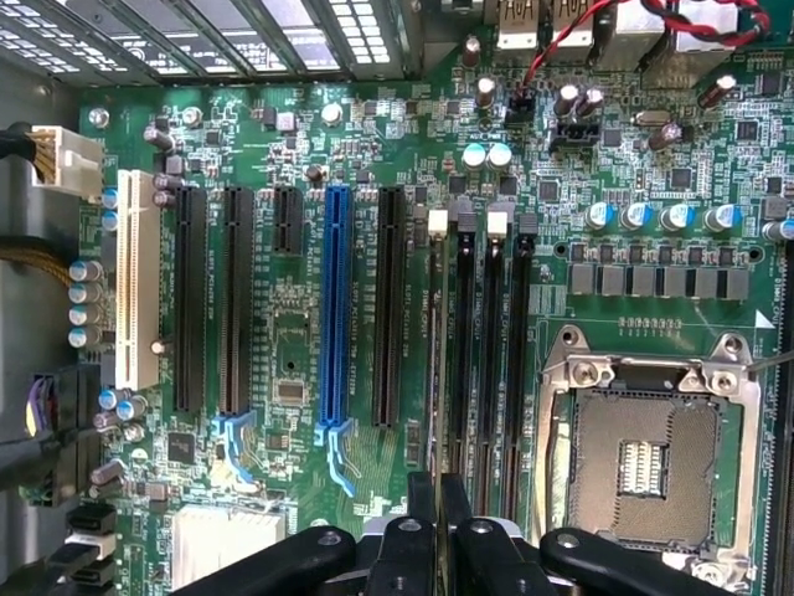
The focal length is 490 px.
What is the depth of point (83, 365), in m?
0.203
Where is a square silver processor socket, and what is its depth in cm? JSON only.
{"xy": [645, 448], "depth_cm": 17.8}
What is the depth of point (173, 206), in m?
0.196
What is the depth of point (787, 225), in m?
0.162
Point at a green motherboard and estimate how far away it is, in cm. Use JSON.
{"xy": [299, 337], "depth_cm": 19.6}
